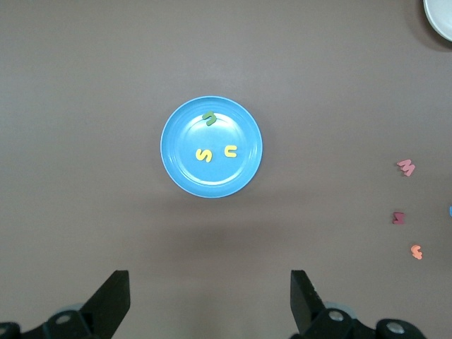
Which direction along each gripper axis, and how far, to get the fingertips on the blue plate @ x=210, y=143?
2.5 cm to the left / 8.7 cm up / 39.2 cm forward.
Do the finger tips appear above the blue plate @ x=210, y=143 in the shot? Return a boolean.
False.
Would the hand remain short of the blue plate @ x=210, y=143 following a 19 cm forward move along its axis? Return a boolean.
True
